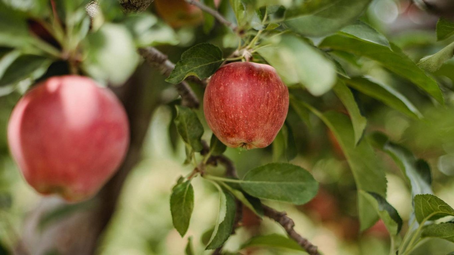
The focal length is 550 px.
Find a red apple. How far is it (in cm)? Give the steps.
Pixel: (68, 136)
Edges: (63, 197), (74, 75)
Span in pixels = √((74 - 63)² + (197 - 75)²) = 122 px
Physical span ≈ 7.6 cm
Distance = focal length × physical span / span in pixels = 550 × 7.6 / 122 = 34.3 cm
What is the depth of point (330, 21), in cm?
23.7
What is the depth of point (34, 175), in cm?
34.2
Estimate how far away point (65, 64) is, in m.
0.39
